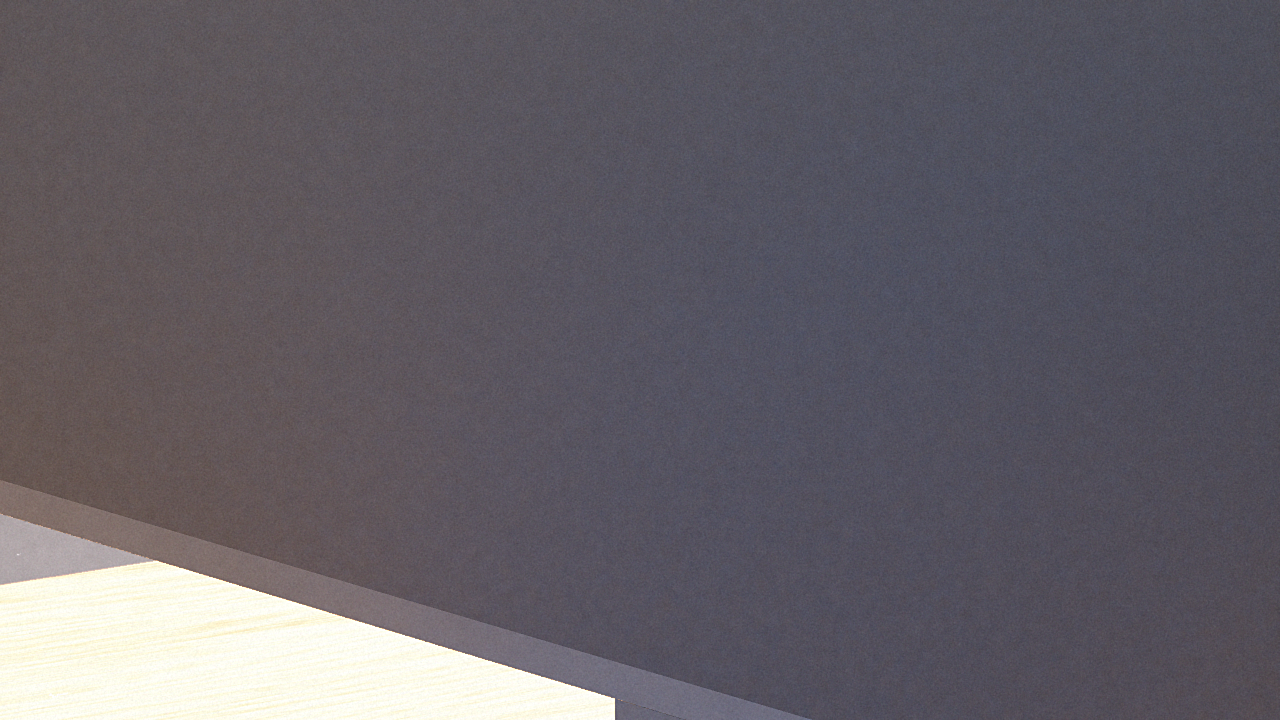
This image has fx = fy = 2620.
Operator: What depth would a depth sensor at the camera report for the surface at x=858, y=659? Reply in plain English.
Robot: It's 57.4 centimetres away.
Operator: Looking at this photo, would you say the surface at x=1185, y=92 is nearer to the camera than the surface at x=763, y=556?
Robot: yes
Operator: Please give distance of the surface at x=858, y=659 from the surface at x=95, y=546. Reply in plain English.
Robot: Around 155.6 centimetres.
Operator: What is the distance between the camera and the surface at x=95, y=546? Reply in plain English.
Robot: I'd estimate 205.3 centimetres.
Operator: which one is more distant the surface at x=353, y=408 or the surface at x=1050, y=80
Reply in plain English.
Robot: The surface at x=353, y=408 is deeper.
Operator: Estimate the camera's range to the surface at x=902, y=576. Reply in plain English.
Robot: Looks like 55.8 centimetres.
